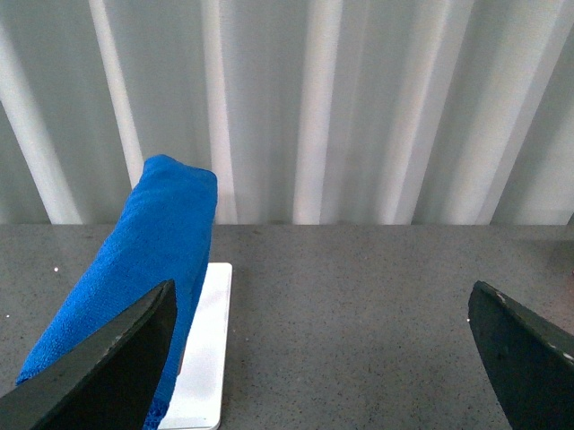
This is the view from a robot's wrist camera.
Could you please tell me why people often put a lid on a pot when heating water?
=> A lid keeps the heat in, so the water boils sooner and less energy is used.
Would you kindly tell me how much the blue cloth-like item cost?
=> I'm sorry, but I can't tell what it cost from a photo.
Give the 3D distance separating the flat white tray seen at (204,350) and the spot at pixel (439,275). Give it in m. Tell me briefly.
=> ~0.37 m
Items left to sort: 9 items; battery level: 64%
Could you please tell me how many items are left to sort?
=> There are 9 items left to sort.
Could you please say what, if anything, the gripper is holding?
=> The gripper doesn't appear to be holding anything.
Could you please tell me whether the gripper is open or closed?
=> The gripper is open, with its two dark fingers wide apart.
